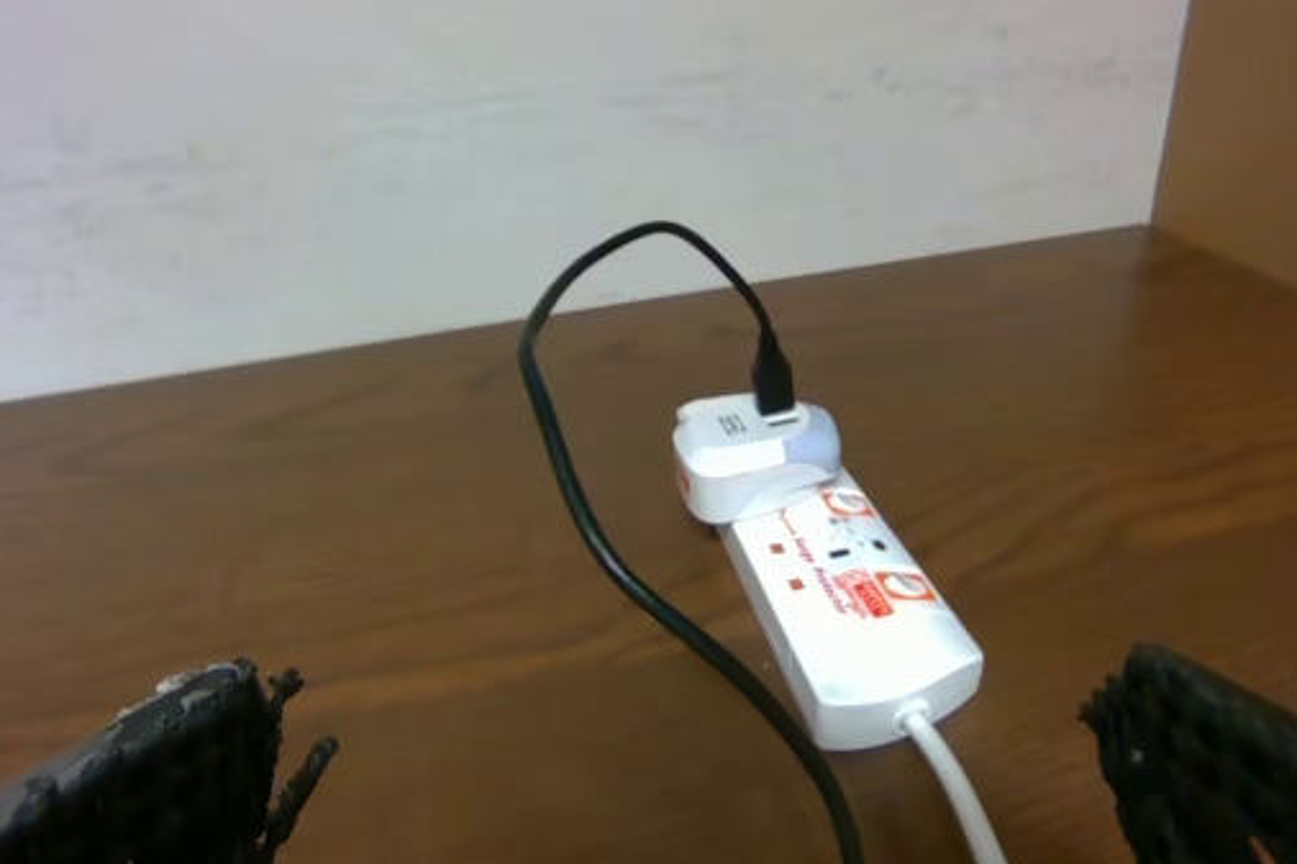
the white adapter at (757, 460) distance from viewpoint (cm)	34.1
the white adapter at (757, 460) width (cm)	6.8
